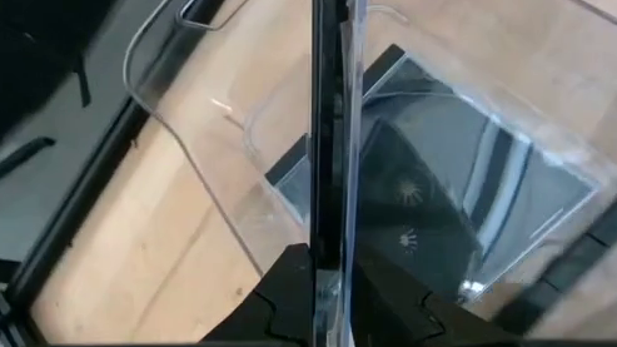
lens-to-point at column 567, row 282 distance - 8.1 inches
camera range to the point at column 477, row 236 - 8.9 inches
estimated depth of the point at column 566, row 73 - 9.2 inches
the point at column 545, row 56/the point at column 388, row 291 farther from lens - the point at column 545, row 56
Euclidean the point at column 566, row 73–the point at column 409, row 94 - 3.4 inches
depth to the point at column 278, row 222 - 11.2 inches
